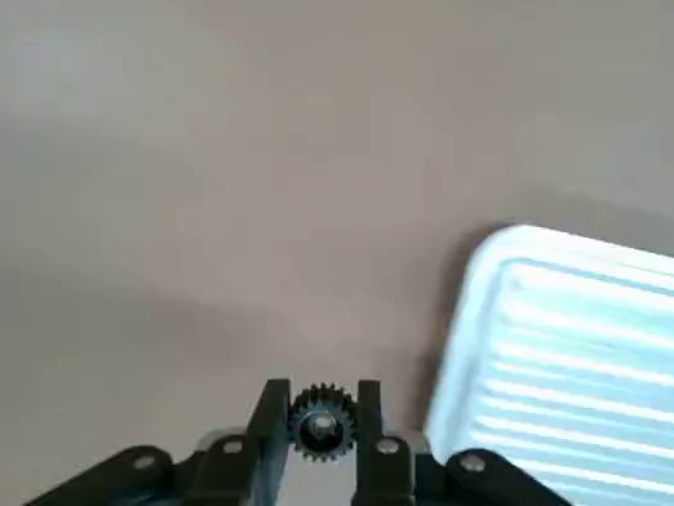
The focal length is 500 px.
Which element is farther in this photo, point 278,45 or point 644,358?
point 644,358

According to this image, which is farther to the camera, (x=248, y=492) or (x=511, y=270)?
(x=511, y=270)

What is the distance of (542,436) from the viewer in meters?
0.262

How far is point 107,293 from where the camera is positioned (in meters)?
0.245

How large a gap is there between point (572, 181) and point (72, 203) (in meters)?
0.241

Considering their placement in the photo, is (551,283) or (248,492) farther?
(551,283)

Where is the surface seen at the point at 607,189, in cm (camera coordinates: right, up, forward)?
(13.5, 3.2, 24.5)

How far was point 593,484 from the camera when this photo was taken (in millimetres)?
268

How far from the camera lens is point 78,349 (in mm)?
249

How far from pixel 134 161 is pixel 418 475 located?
19.3cm

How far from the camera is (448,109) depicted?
0.236 m

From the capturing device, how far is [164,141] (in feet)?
0.770

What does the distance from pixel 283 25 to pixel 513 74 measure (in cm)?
11.1

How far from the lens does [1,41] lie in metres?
0.225

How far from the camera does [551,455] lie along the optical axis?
0.264m

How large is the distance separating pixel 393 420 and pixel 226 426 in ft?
0.280

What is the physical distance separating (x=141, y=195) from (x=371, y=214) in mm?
109

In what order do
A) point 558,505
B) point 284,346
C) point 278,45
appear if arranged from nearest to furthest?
point 558,505, point 278,45, point 284,346

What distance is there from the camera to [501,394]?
25.7 cm

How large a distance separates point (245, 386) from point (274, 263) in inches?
2.55

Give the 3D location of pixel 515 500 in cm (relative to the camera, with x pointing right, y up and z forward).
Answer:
(3.3, -4.5, 9.1)

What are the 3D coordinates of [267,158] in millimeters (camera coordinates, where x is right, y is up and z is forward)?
(-33, 45, 237)

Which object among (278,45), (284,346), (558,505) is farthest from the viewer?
(284,346)
